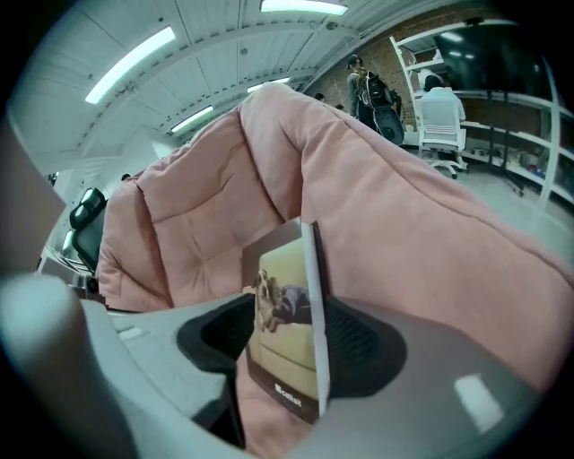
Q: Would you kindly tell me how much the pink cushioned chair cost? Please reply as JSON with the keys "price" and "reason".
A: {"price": null, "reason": "The price of the chair can't be told from the photo."}
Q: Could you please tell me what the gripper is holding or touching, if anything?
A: It appears to be holding a thin box or book-like item with a picture on its front.
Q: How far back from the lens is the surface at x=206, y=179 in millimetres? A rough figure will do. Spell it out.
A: two hundred ninety-five millimetres
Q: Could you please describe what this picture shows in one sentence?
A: A gripper is in front of a pink cushioned chair with a box or book-like item between its jaws, in a bright room with long ceiling lights, shelves, a large screen and people in the background.
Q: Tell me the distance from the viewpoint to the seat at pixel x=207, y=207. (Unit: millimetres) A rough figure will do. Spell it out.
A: three hundred fourteen millimetres
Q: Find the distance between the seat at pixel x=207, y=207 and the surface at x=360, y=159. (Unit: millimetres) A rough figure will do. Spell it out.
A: three hundred thirty-nine millimetres
